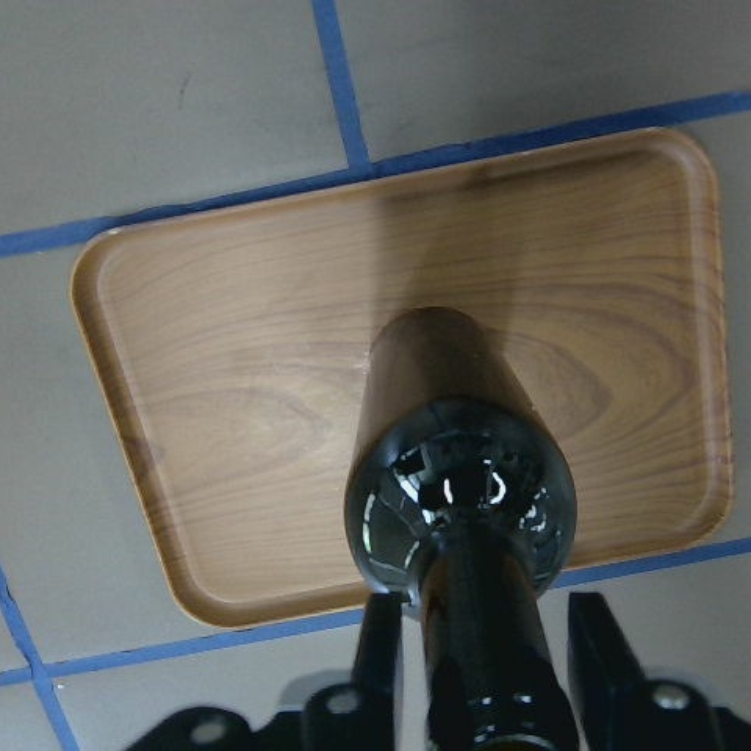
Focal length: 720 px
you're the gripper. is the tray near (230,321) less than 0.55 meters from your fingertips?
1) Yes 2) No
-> 1
